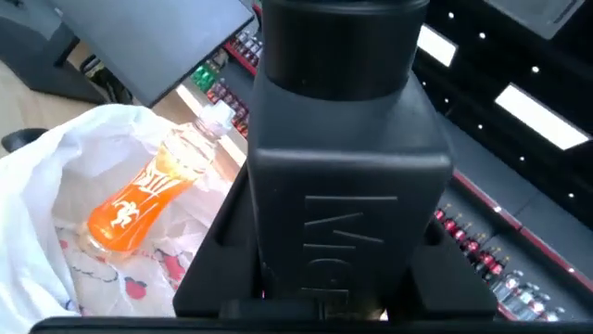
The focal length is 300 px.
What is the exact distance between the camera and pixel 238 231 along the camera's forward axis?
0.277ft

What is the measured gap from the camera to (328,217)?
0.198 feet

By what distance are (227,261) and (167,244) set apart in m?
0.47

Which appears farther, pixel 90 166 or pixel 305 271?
pixel 90 166

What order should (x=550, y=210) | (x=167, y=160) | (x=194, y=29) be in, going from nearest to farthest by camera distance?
(x=167, y=160)
(x=194, y=29)
(x=550, y=210)

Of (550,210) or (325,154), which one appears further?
(550,210)

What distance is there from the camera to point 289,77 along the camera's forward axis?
0.198ft

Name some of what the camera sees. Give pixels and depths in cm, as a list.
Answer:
- black bottle [343,186]: 5.5 cm

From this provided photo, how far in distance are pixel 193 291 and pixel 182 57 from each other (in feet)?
2.06

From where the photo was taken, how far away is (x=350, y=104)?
0.06 m

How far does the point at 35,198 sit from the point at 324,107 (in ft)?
1.18

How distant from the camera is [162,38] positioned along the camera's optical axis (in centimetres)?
61.1

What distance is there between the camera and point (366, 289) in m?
0.08

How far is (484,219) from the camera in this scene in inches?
85.22

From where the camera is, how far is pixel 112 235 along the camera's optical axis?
0.37 m

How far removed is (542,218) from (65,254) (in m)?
3.39

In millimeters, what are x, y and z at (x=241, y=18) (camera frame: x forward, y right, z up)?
(629, -111, 308)

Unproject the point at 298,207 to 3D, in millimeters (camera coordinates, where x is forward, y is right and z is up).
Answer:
(59, 1, -8)
